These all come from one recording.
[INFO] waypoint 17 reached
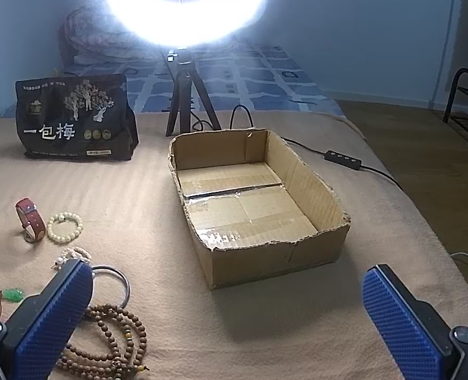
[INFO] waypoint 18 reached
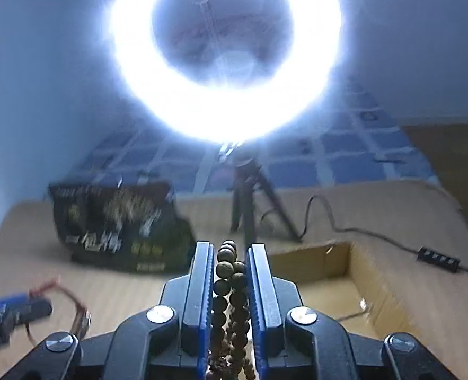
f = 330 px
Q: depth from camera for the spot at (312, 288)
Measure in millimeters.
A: The spot at (312, 288) sits about 427 millimetres away.
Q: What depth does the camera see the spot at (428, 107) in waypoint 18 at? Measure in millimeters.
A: Somewhere near 1569 millimetres.
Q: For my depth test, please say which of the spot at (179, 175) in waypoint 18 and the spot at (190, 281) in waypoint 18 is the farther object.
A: The spot at (179, 175) in waypoint 18 is the more distant one.
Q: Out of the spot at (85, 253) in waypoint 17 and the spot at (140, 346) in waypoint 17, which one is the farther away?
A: The spot at (85, 253) in waypoint 17, I'd say.
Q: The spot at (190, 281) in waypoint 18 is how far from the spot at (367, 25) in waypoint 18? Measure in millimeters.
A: approx 1688 millimetres
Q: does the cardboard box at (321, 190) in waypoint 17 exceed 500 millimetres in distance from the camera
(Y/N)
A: N.
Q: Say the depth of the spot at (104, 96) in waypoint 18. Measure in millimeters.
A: The spot at (104, 96) in waypoint 18 sits about 1132 millimetres away.
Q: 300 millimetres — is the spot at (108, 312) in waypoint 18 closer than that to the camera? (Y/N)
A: N.
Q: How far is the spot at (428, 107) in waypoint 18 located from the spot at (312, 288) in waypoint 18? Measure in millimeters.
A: Just about 1623 millimetres.
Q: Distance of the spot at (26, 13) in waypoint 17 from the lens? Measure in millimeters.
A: Roughly 826 millimetres.
